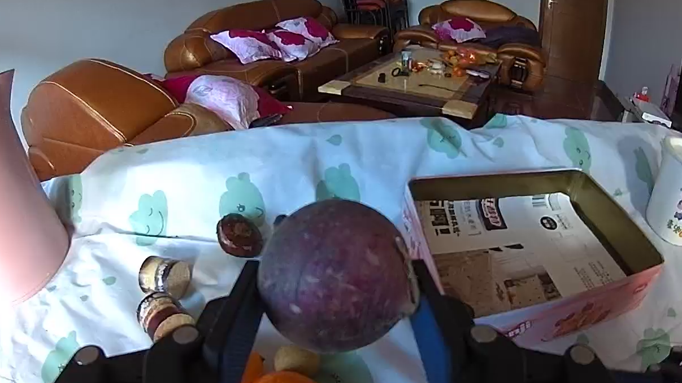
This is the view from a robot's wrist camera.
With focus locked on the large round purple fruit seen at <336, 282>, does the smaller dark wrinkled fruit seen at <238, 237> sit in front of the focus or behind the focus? behind the focus
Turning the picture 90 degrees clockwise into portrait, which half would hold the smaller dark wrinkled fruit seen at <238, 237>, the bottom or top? top
